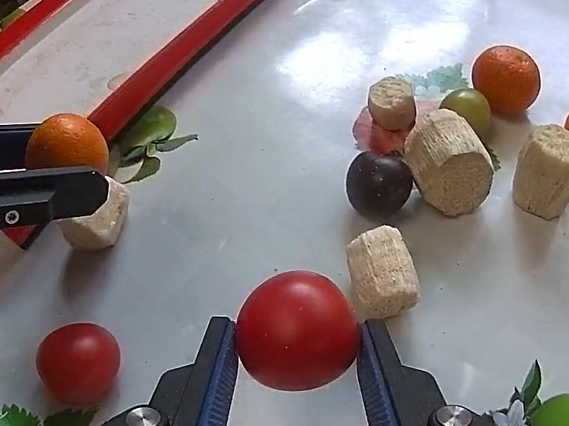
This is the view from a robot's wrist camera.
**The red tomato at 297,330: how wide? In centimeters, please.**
3.1

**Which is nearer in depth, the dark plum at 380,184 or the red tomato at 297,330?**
red tomato

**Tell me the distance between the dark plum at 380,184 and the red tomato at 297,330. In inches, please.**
3.5

